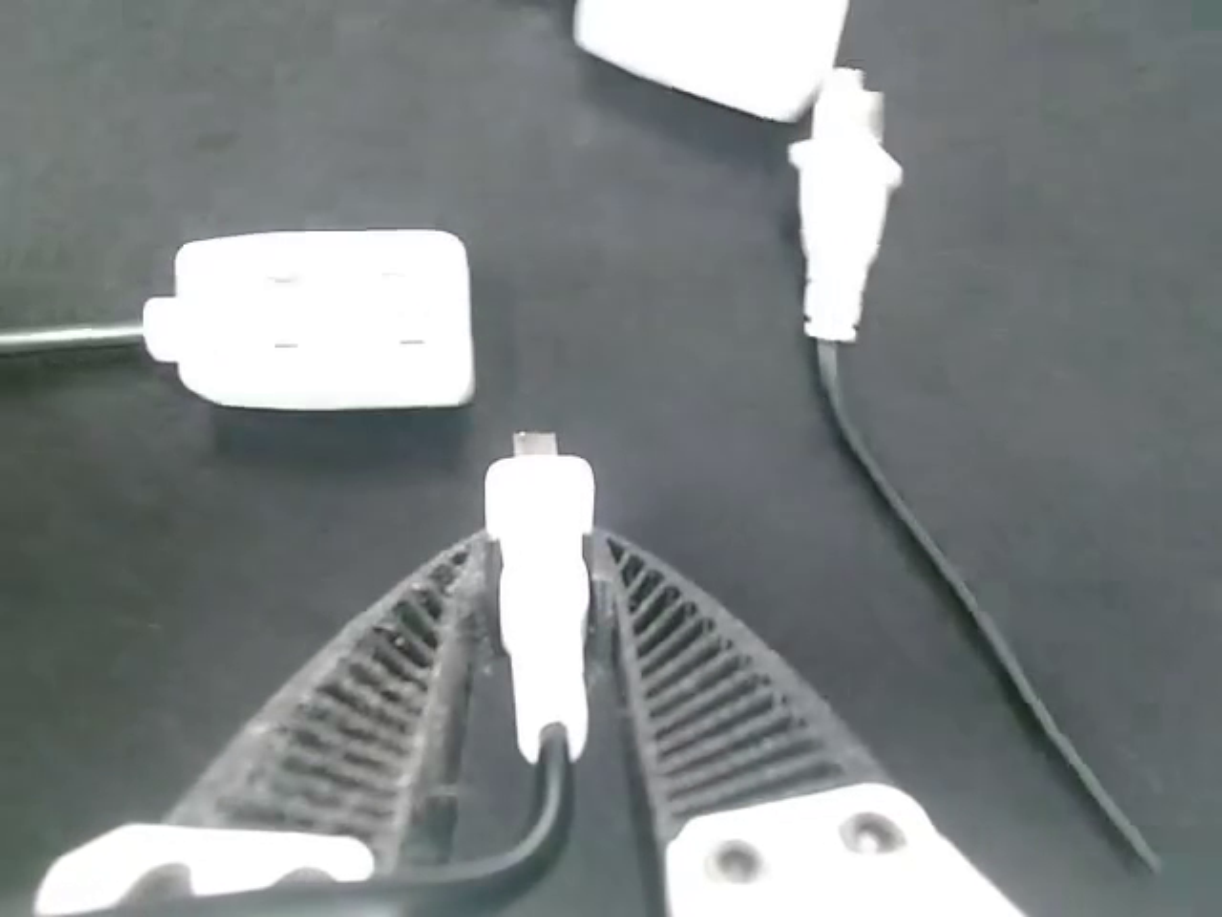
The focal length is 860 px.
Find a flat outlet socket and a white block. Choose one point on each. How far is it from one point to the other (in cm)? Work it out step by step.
Flat outlet socket: pixel (316, 319), depth ≈ 15.4 cm
White block: pixel (716, 48), depth ≈ 17.8 cm
Difference in the image plane ≈ 9.5 cm
Depth difference = 17.8 - 15.4 = 2.4 cm
Distance = √(difference in the image plane² + depth difference²) = √(9.5² + 2.4²) = 9.8 cm
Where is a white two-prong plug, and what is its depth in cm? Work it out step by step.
Pixel: (539, 572)
Edges: (499, 597), (589, 597)
Span in the image = 589 - 499 = 90 px
Real span ≈ 1.3 cm
Depth = focal length · real span / span in the image = 860 · 1.3 / 90 = 12.4 cm
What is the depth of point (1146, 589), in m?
0.19
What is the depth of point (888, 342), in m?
0.19
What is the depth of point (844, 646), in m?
0.18
